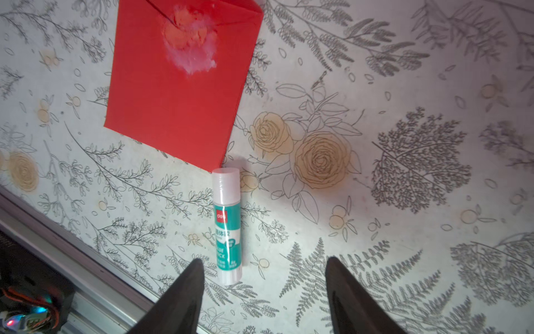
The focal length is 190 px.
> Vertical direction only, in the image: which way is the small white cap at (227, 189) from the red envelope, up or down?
down
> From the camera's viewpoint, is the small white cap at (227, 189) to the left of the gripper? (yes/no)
yes
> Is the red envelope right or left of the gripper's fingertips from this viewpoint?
left
